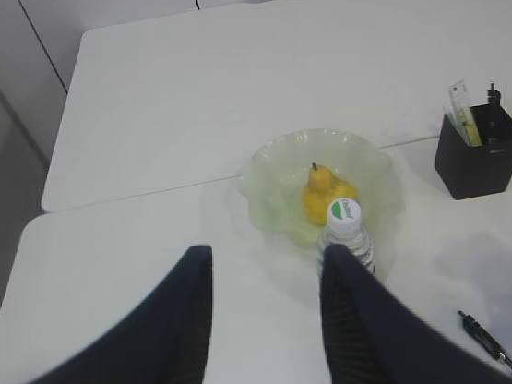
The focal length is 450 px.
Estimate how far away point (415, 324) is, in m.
0.082
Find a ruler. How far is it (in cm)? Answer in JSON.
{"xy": [463, 113], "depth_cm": 61.1}
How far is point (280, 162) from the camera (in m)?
0.688
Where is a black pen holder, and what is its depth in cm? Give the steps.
Pixel: (478, 150)
Edges: (470, 197), (489, 104)
Span in pixels = sqrt((489 - 470)**2 + (197 - 104)**2) = 95 px
True span ~ 12.7 cm
Depth = focal length * true span / span in pixels = 450 * 12.7 / 95 = 60.2 cm
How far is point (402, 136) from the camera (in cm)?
73.6
